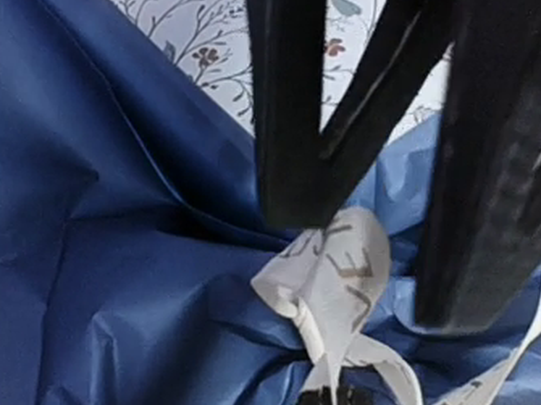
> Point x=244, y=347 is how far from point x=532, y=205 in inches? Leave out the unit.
4.5
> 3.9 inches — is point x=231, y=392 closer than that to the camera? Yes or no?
no
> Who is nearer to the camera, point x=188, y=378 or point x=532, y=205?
point x=532, y=205
